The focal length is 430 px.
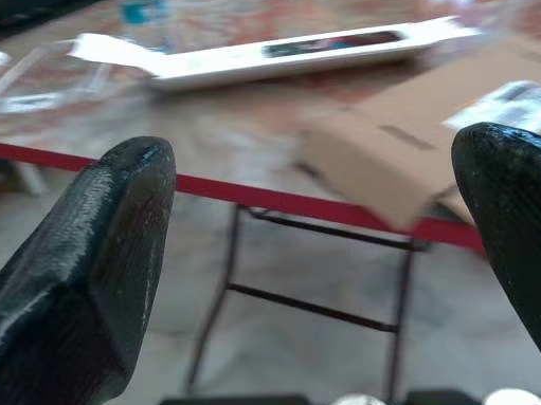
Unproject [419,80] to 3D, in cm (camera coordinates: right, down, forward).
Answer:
(11.8, -9.7, 33.4)

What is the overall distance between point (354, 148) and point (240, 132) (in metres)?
0.10

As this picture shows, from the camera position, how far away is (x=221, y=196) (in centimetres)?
28.9

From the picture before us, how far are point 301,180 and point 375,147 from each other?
0.05 m

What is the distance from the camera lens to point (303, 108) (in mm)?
349

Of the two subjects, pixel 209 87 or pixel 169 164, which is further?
pixel 209 87

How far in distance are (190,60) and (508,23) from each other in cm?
35.5

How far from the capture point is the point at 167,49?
49.7 centimetres

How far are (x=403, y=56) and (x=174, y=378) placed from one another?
802 mm

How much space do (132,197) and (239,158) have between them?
23.2cm

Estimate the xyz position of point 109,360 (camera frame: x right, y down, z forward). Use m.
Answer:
(-0.024, 0.023, 0.065)

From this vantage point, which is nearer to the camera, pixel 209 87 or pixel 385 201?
pixel 385 201

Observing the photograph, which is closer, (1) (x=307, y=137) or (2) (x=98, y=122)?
(1) (x=307, y=137)

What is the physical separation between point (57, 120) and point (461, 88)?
0.34 meters

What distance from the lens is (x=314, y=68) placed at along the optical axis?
377mm

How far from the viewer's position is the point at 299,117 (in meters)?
0.34

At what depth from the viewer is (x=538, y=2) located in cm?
51.4

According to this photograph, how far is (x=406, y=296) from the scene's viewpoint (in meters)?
0.73

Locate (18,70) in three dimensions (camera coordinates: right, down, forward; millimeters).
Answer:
(-296, -155, 498)

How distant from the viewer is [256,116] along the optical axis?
0.35m

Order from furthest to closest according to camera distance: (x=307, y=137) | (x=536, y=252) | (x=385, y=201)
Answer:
(x=307, y=137) > (x=385, y=201) > (x=536, y=252)

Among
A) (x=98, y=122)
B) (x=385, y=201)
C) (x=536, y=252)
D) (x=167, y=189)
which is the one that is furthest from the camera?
(x=98, y=122)

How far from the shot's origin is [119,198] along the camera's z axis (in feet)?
0.22
